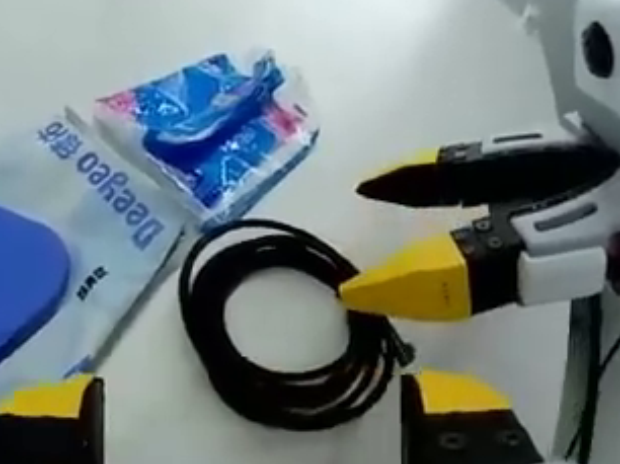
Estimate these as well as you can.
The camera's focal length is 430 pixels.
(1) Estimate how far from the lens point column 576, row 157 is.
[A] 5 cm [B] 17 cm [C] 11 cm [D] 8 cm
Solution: B
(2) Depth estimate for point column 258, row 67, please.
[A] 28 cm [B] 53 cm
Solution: A
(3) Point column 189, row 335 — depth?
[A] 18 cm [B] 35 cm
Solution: A
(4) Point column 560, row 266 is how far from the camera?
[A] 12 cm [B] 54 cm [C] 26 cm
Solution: A
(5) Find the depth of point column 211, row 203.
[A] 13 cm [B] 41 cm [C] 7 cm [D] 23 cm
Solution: D
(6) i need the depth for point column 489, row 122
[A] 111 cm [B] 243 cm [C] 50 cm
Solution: C
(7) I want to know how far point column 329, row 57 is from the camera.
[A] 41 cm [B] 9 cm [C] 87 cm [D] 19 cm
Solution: A
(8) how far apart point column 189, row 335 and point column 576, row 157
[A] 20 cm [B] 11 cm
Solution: A
